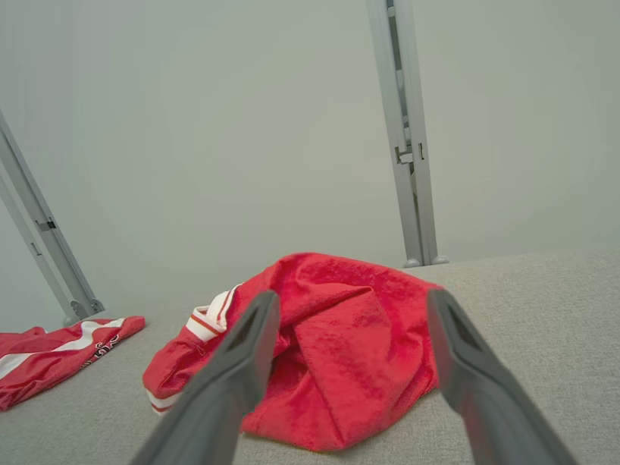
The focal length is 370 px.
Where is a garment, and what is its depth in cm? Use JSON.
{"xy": [351, 376], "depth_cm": 28.9}
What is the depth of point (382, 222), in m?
0.88
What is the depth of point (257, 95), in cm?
80.8
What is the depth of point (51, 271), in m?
1.00
